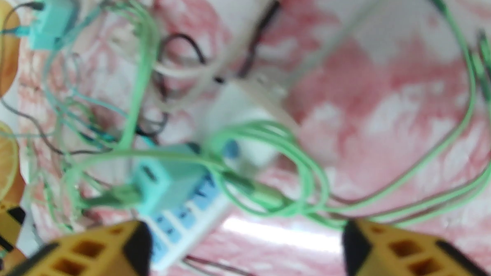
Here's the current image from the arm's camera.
**Question:** If you read the image row by row starting at the bottom edge, which of the teal boxy adapter located at [54, 21] or the teal cube-shaped charger plug located at [165, 183] comes up first?
**Answer:** The teal cube-shaped charger plug

**Question:** Turn the image a quarter turn counterclockwise. Which of the power strip located at [244, 101] or the teal cube-shaped charger plug located at [165, 183] would then be further left?
**Answer:** The power strip

**Question:** Sweeping the gripper from the image's right edge toward its left edge, which object does it meet first, the power strip located at [244, 101] or the teal cube-shaped charger plug located at [165, 183]?
**Answer:** The power strip

**Question:** Which way does the teal cube-shaped charger plug located at [165, 183] slide in the picture if it's pulled toward the teal boxy adapter located at [54, 21], left or right?
**Answer:** Left

**Question:** From the camera's view, would pushing the teal boxy adapter located at [54, 21] on its left side make it slide toward the power strip located at [244, 101]?
**Answer:** Yes

